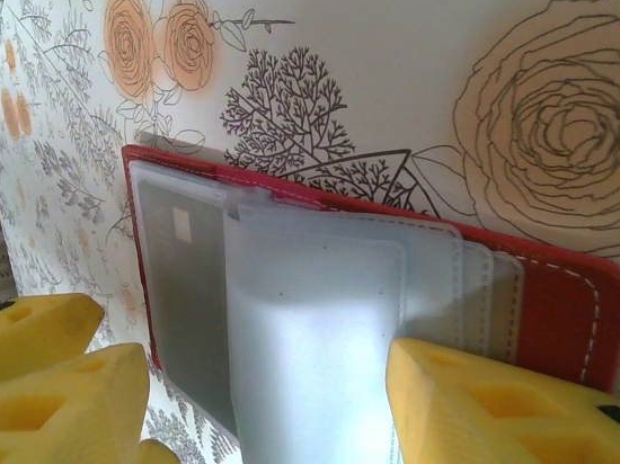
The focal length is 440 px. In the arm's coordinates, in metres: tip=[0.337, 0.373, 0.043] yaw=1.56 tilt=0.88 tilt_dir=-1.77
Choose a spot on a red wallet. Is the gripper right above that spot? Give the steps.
Red wallet: at (568, 339)
Spot straight below the gripper: (301, 341)
Error right in the image ≈ 0.045 m
Error up in the image ≈ 0.016 m
Image right, in the arm's axes = (cos(yaw), sin(yaw)) = (cos(1.56), sin(1.56)) = (0.011, 1.000)
Image up, in the arm's axes = (-sin(yaw), cos(yaw)) = (-1.000, 0.011)
Move = error right × image right + error up × image up = 0.045 × (0.011, 1.000) + 0.016 × (-1.000, 0.011) = (-0.016, 0.045) m
Target = tip + move = (0.337, 0.373) + (-0.016, 0.045) = (0.321, 0.418) m
Length of the move = √((-0.016)² + 0.045²) = 0.048 m
Lined up (within 0.02 m)? 0.048 ≥ 0.02, so no
